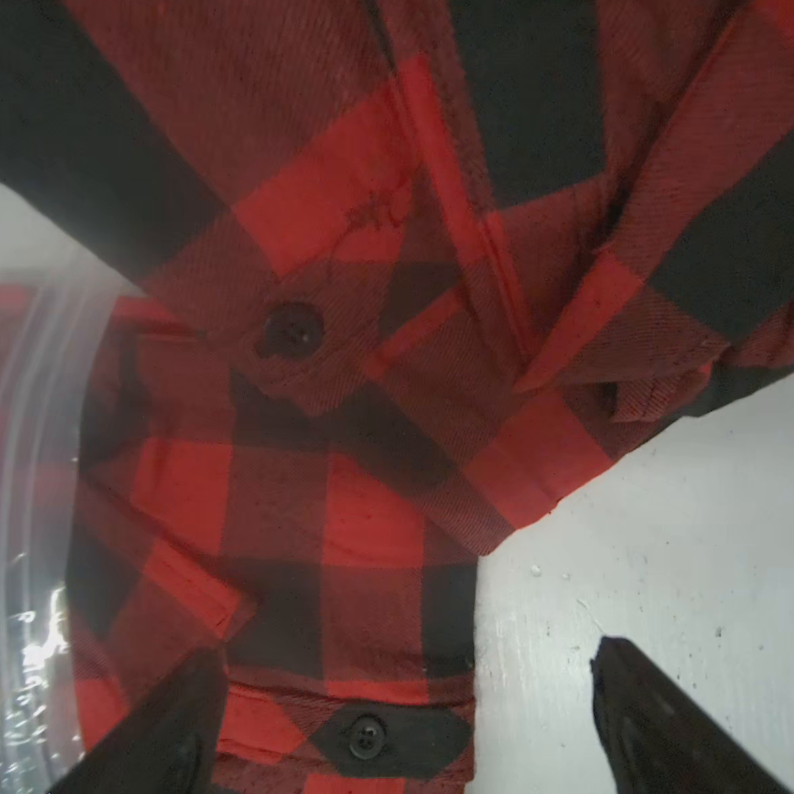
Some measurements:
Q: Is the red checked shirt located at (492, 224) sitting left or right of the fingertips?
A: Right.
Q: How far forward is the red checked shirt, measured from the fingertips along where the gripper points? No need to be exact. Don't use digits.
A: Five centimetres.
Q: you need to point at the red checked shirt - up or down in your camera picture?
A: Up.
